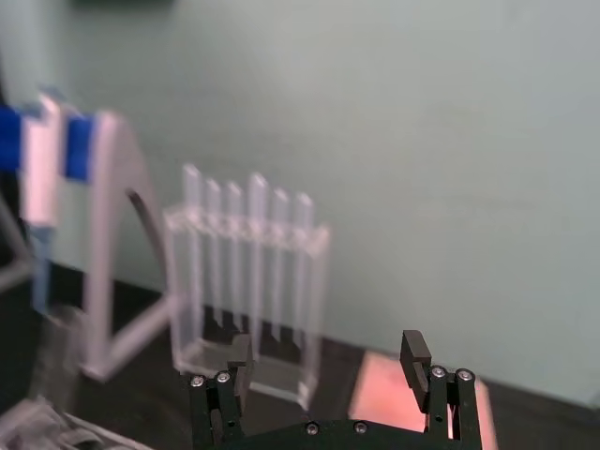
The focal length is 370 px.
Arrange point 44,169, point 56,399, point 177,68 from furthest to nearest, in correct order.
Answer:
point 177,68, point 44,169, point 56,399

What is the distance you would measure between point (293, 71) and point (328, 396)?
0.562m

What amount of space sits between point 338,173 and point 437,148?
187mm

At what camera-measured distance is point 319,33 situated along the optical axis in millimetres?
657

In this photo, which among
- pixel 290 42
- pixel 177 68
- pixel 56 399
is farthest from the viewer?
pixel 177 68

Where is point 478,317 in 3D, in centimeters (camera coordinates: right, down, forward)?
(35.6, 18.3, 73.0)

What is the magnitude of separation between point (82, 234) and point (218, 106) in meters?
0.577

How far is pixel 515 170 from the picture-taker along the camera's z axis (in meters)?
0.619

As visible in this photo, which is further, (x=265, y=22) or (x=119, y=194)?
(x=265, y=22)

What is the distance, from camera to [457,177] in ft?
2.149

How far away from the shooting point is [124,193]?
393mm

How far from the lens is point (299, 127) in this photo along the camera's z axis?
0.726 m

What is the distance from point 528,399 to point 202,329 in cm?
39.1

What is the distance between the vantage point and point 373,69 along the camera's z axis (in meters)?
0.644

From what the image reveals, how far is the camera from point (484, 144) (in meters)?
0.622

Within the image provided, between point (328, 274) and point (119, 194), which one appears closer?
point (119, 194)

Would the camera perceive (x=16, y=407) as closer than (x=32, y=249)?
Yes

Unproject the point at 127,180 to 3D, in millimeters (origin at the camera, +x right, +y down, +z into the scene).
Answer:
(-184, -48, 394)

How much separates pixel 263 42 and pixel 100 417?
0.645 metres

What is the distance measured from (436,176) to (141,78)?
25.82 inches

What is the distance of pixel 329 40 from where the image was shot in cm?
65.5

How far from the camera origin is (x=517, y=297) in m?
0.691

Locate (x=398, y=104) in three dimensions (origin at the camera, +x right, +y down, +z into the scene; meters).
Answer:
(0.175, -0.213, 0.648)
